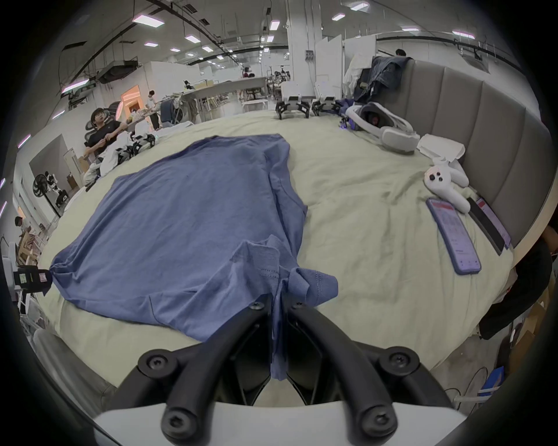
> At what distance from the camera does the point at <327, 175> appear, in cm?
29.6 centimetres
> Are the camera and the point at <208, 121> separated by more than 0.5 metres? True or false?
true
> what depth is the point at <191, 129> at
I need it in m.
0.734 metres
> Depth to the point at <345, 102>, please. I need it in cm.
66.9 centimetres
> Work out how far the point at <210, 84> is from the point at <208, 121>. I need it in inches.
56.1 inches
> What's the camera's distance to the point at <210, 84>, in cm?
150.3 centimetres
